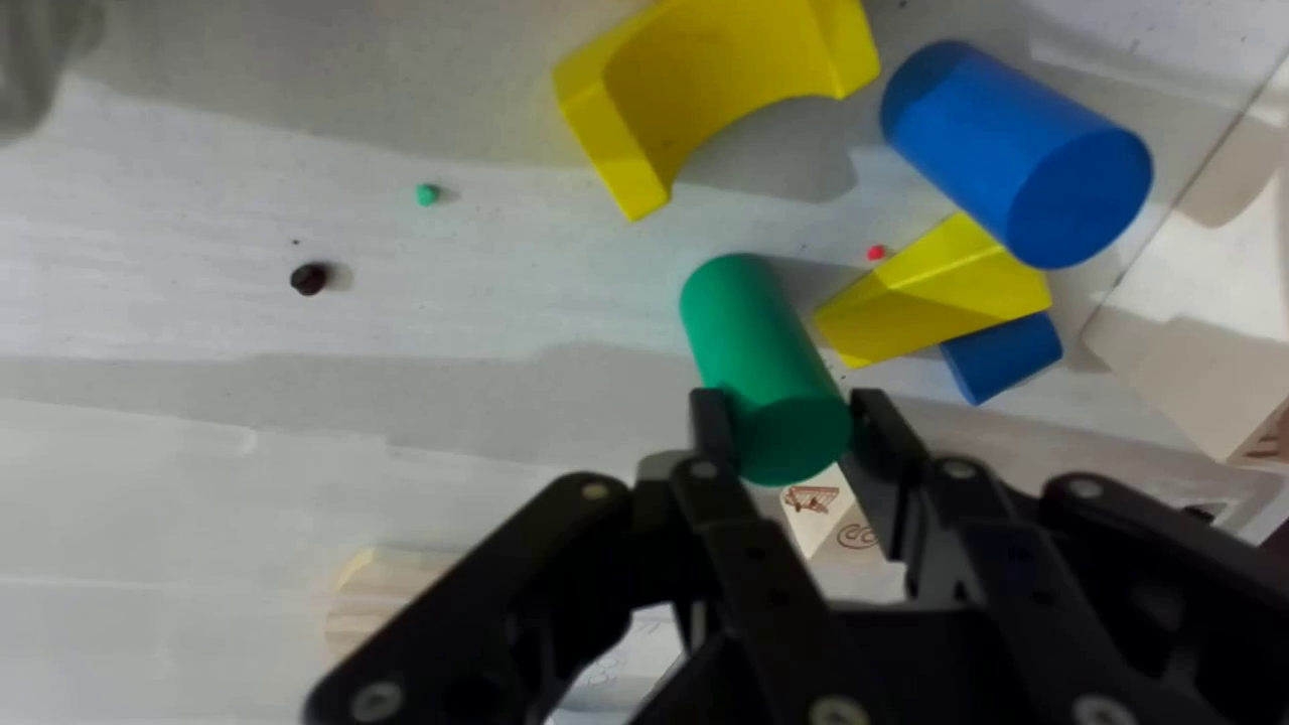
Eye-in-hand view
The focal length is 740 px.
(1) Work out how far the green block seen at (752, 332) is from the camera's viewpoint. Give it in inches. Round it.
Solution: 7 in
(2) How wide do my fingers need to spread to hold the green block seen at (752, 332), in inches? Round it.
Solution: 1 in
